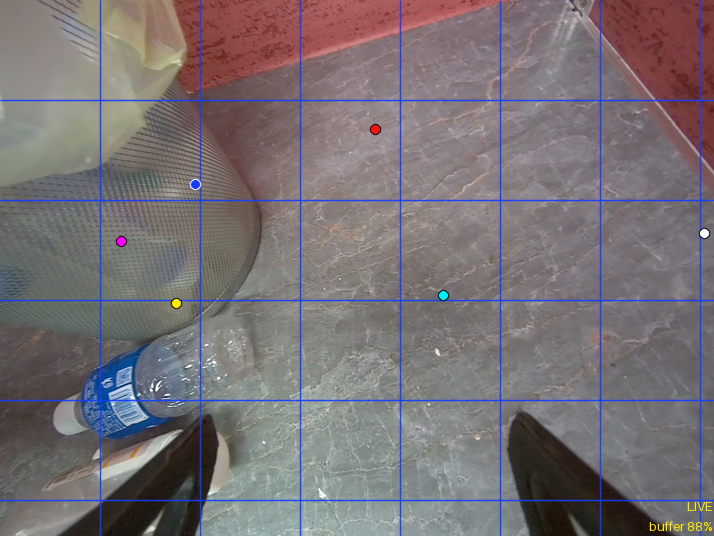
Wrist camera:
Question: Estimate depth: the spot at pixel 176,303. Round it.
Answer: About 27 cm from the camera.

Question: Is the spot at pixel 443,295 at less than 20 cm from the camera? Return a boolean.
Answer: false

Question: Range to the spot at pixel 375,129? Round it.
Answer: Its depth is about 38 cm.

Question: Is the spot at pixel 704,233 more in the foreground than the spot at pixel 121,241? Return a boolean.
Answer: false

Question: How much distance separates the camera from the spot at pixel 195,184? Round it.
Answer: Somewhere near 25 cm.

